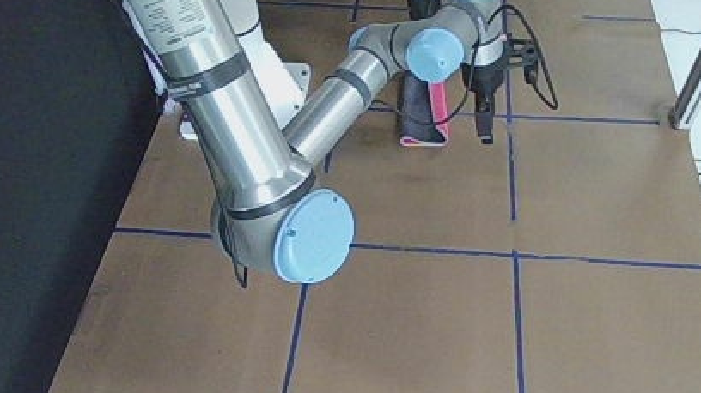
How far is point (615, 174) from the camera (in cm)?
136.5
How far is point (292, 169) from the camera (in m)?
0.745
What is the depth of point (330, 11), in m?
1.704
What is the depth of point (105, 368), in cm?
109.8
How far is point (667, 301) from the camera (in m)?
1.181
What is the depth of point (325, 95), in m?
0.961
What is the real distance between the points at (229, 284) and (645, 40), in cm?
121.6
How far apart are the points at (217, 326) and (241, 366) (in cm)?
9.6
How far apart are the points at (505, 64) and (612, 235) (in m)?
0.426
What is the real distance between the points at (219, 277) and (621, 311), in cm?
75.4
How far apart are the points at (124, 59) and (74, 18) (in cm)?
22.1
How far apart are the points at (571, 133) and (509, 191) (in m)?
0.241
